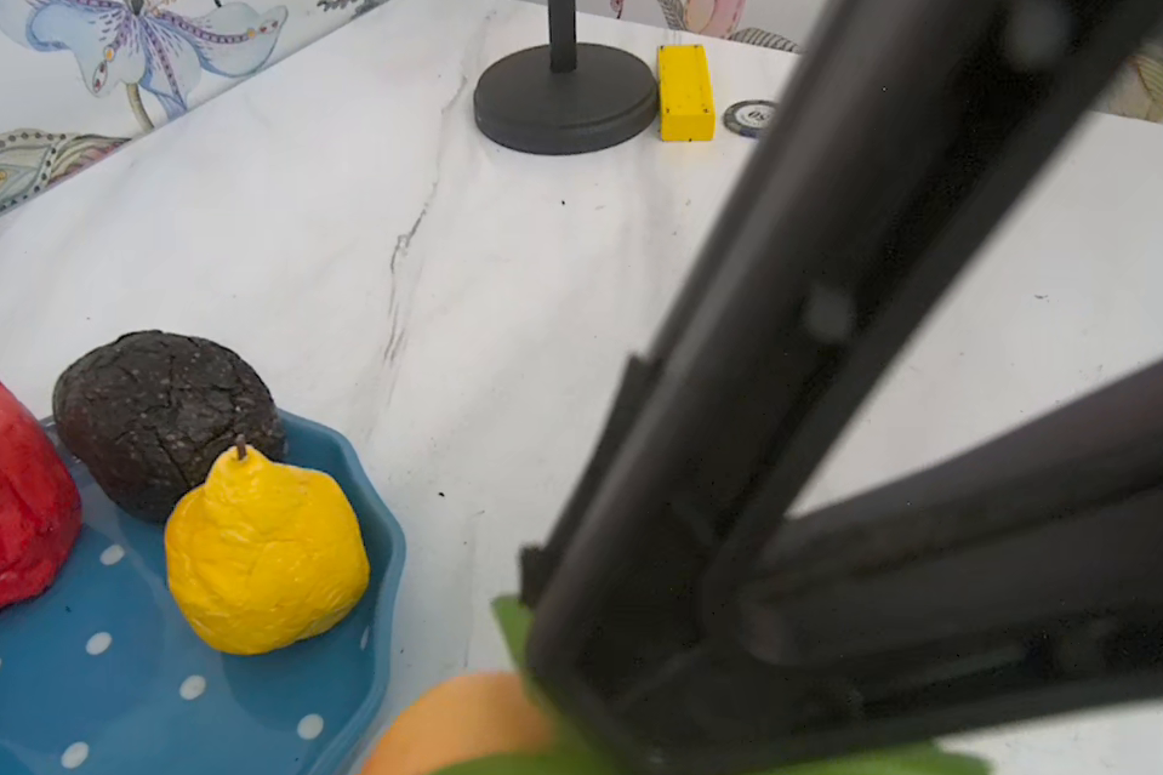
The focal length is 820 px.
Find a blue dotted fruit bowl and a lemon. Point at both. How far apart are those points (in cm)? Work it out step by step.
Blue dotted fruit bowl: at (134, 753), depth ≈ 23.1 cm
Lemon: at (263, 541), depth ≈ 21.9 cm
Difference in the image plane ≈ 7.1 cm
Depth difference = 23.1 - 21.9 = 1.2 cm
Straight-line distance = √(difference in the image plane² + depth difference²) = √(7.1² + 1.2²) = 7.2 cm
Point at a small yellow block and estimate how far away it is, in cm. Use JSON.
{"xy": [684, 75], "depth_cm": 48.7}
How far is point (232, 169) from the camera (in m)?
0.471
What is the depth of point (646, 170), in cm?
44.9
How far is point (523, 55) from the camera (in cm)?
51.4
